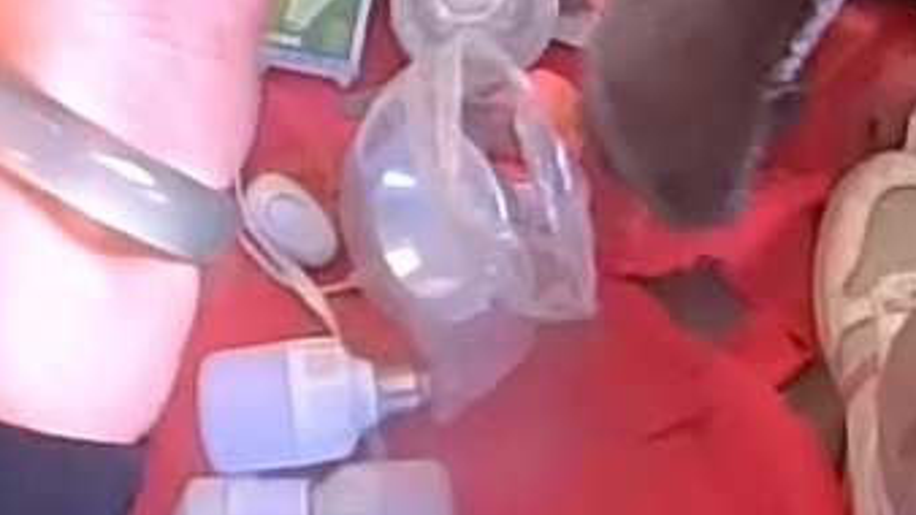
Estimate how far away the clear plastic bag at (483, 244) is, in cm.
73.7
